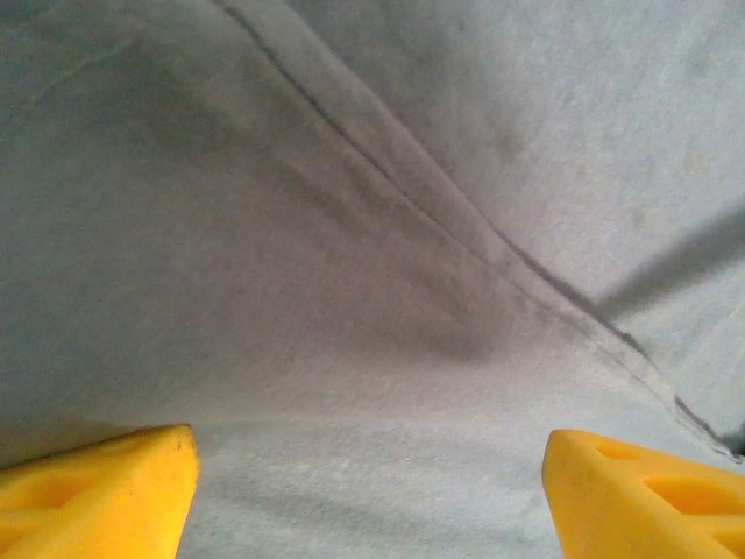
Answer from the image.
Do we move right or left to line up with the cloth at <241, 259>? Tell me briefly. Looks like left.
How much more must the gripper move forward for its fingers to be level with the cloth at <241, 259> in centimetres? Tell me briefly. Approx. 1.8 cm.
